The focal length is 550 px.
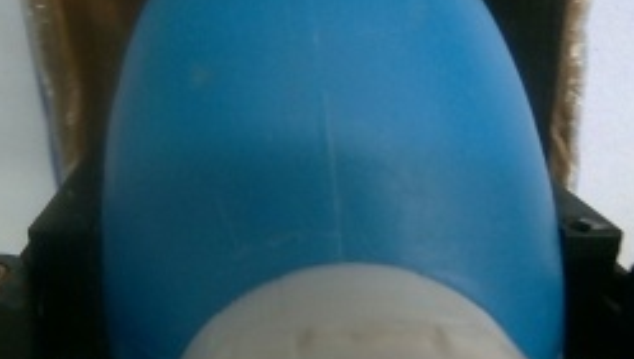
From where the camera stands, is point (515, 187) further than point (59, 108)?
No

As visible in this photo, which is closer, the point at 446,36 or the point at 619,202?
the point at 446,36

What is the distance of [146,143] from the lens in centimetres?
7.0

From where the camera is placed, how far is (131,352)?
69mm

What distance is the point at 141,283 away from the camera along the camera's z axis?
68mm

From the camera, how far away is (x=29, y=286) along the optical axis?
0.216 ft

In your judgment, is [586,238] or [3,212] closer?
[586,238]

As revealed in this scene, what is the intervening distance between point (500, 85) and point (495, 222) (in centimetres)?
1.9

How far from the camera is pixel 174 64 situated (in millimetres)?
72

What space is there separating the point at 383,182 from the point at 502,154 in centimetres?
1.8

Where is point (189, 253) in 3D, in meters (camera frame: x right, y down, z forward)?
(-0.015, 0.009, 0.066)

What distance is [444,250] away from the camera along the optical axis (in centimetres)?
6.7

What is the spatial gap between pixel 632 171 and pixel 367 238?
10.96 inches

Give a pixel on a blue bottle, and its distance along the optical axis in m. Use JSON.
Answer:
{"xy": [327, 108], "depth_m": 0.068}

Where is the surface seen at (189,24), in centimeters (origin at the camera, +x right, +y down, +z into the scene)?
(-1.8, -2.1, 7.3)

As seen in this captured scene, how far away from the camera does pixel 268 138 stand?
0.219 feet

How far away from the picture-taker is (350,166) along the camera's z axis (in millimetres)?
66

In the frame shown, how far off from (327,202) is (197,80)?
2.3cm
